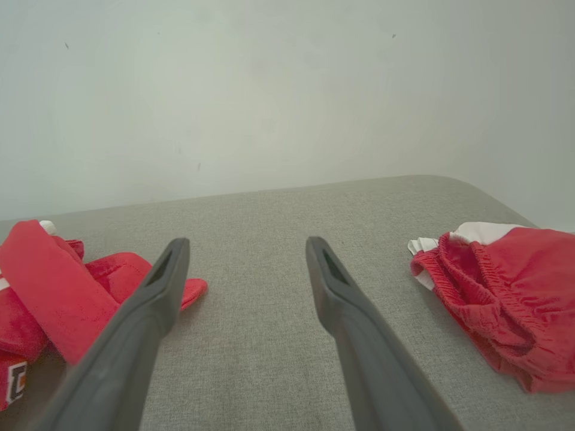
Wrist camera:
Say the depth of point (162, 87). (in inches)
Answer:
Approximately 19.7 inches.
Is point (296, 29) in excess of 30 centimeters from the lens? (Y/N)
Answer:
Y
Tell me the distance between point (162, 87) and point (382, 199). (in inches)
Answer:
About 16.4 inches.
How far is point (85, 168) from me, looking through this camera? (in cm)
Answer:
It's roughly 55.3 centimeters from the lens.
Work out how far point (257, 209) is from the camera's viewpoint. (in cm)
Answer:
Looks like 40.3 centimeters.
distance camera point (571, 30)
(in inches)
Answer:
It's 20.8 inches away.
